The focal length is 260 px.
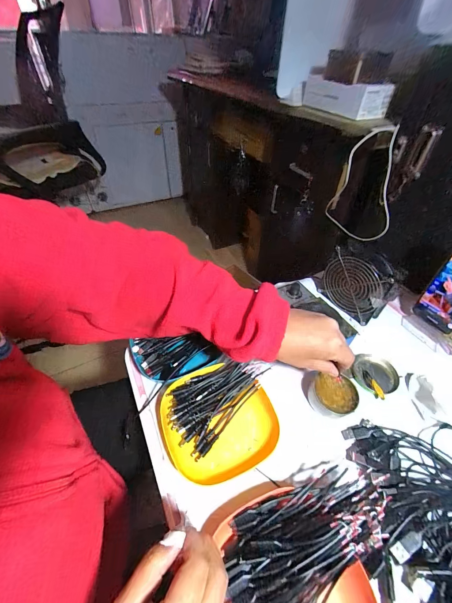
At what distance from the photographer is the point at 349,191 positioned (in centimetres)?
64.7

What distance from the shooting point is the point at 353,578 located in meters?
0.243

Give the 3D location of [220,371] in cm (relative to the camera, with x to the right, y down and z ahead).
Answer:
(-0.7, 10.2, 38.0)

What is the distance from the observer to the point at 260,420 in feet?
1.163

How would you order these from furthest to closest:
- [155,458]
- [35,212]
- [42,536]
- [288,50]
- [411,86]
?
[288,50]
[411,86]
[155,458]
[35,212]
[42,536]

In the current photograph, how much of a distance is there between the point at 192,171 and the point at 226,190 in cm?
29.5

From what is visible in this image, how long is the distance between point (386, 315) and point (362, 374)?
0.585ft

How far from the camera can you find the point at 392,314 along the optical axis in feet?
1.705

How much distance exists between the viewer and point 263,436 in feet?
1.131

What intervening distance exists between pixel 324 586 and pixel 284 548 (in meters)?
0.044

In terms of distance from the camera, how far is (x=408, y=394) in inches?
15.78

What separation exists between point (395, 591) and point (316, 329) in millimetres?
264

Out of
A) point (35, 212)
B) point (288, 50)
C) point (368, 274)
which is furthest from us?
point (288, 50)

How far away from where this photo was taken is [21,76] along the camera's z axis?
1.305 metres

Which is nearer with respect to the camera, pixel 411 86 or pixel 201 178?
pixel 411 86

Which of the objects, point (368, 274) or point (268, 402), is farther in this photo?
point (368, 274)

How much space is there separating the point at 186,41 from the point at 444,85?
187.8 cm

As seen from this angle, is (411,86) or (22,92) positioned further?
(22,92)

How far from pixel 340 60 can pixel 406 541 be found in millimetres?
784

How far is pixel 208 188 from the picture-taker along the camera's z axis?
1.332 meters

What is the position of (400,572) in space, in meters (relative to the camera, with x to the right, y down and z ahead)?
(0.175, 0.273, 0.264)

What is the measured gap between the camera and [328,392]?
1.251 feet

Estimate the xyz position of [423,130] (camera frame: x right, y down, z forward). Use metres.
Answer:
(0.349, -0.303, 0.463)
